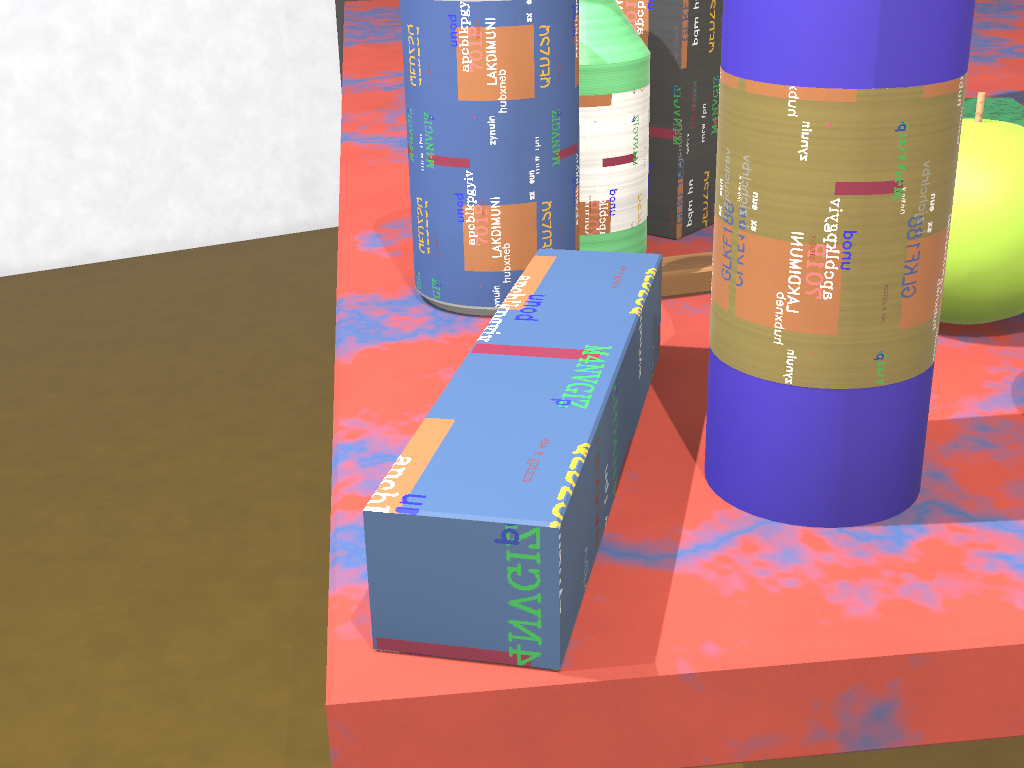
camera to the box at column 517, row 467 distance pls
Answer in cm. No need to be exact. about 30cm
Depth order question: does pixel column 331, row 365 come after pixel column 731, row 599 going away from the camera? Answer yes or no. yes
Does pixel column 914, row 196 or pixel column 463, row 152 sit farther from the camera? pixel column 463, row 152
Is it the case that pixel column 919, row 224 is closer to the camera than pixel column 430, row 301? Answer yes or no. yes
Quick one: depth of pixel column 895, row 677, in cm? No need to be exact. about 30cm
